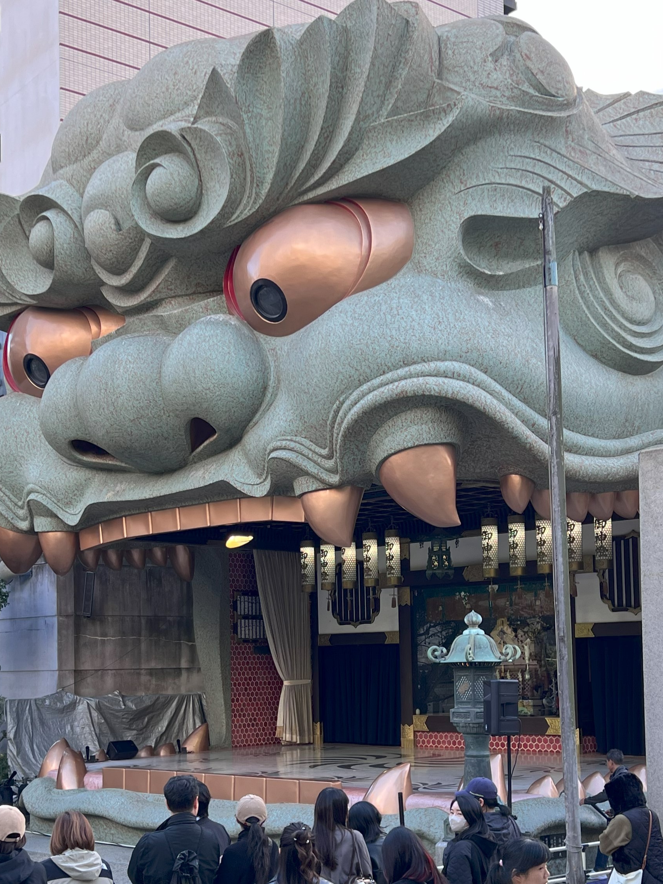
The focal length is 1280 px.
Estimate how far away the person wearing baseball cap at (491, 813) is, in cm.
696.9
